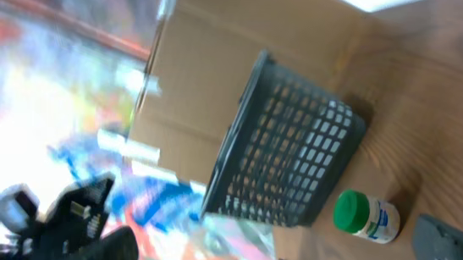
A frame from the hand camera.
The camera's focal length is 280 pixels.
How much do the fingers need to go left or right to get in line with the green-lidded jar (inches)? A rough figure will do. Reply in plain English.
Compared with the fingertips, the green-lidded jar sits off to the side by 6 inches to the right.
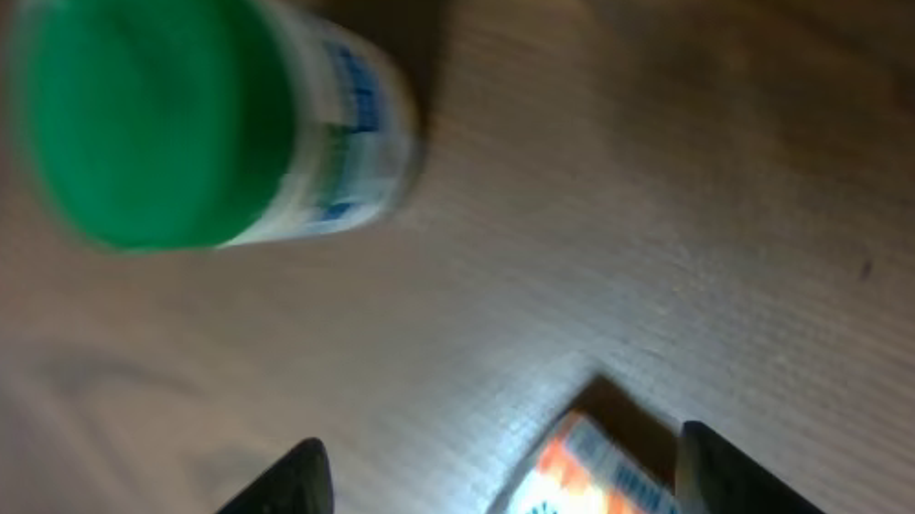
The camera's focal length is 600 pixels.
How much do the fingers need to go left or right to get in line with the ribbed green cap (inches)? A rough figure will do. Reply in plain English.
Compared with the fingertips, the ribbed green cap sits off to the side by 3 inches to the left.
